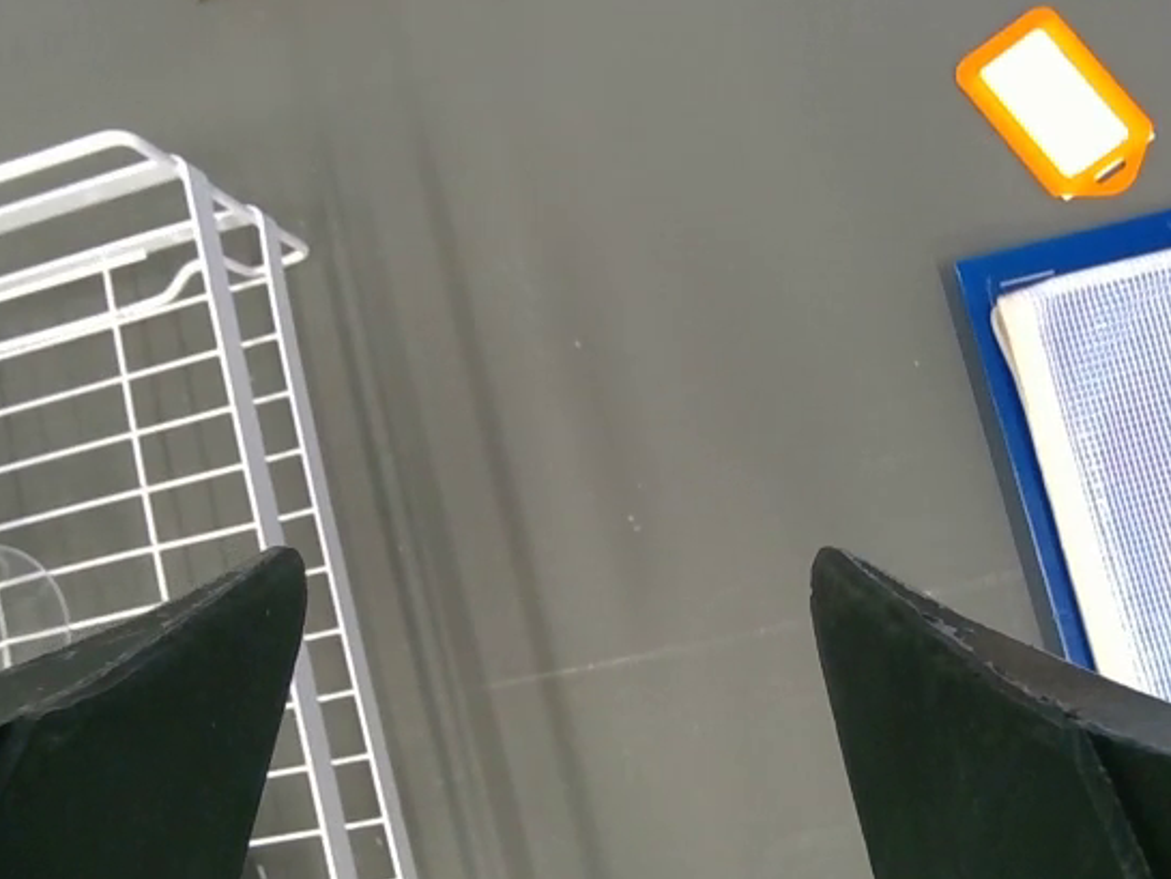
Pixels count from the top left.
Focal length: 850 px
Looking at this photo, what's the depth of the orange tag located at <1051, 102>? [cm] The depth is 36.0 centimeters.
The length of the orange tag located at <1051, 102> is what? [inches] My estimate is 3.5 inches.
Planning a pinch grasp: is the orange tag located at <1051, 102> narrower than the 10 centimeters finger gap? Yes.
